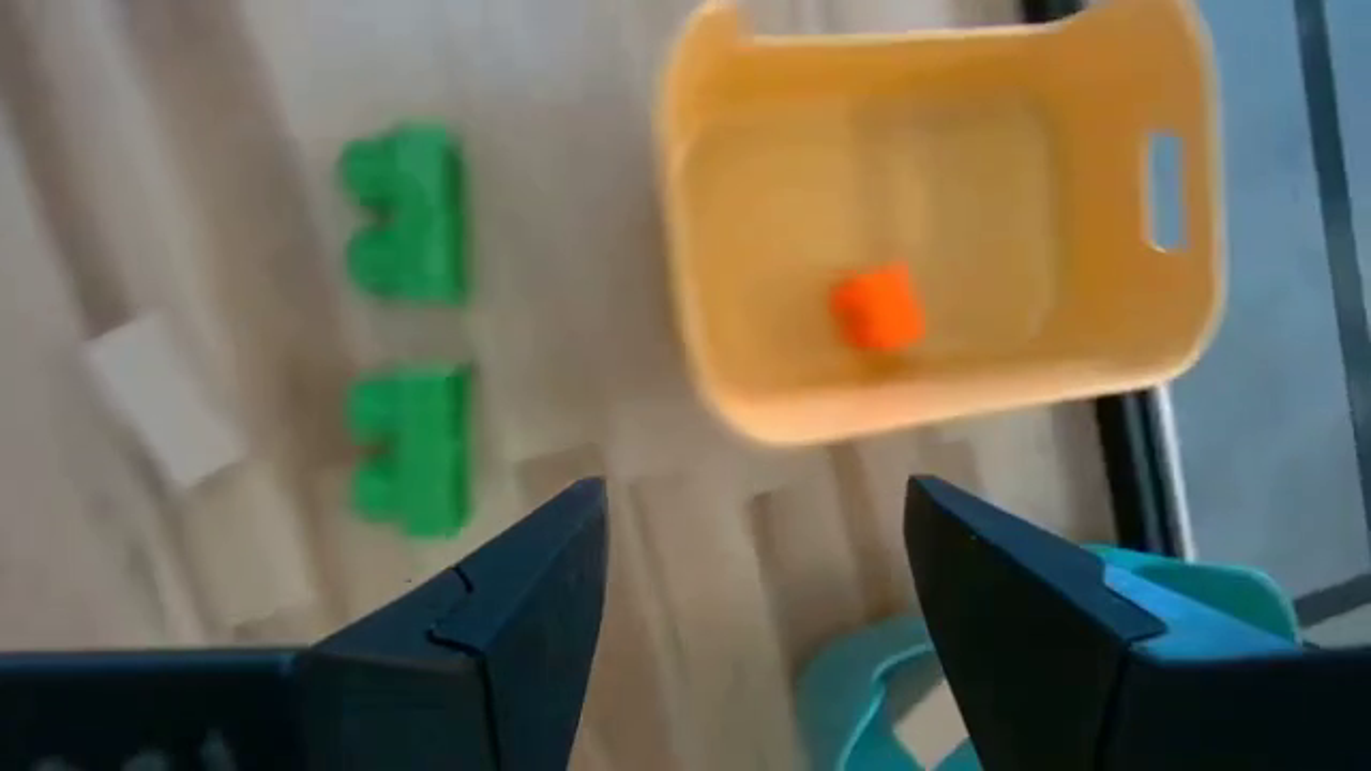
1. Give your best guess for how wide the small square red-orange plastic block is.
1.4 inches
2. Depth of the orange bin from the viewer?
Approximately 12.5 inches.
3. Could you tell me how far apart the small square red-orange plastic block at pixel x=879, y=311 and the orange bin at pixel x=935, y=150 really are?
That's roughly 3.5 inches.
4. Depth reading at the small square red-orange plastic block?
Depth: 11.3 inches.
